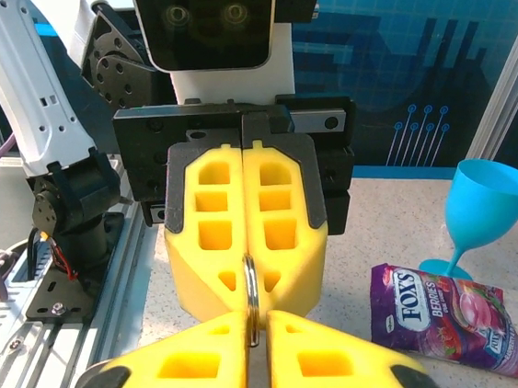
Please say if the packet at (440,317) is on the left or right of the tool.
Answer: right
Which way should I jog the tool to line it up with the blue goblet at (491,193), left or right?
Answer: right
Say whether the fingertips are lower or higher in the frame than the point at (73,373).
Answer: higher
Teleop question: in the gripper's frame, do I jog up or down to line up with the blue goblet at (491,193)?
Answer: down
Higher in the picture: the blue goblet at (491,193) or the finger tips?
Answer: the blue goblet at (491,193)
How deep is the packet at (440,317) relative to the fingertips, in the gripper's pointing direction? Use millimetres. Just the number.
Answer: 231
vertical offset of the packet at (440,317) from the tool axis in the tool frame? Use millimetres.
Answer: down 229
